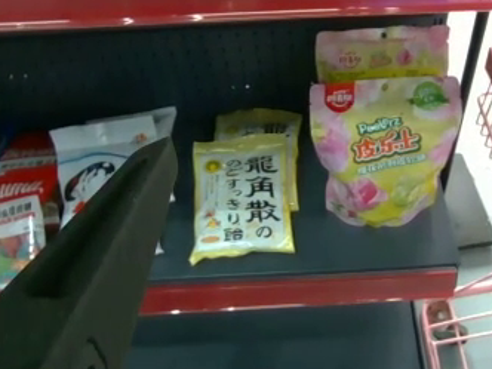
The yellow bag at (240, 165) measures 12.2 cm across.
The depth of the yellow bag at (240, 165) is 66.7 cm.
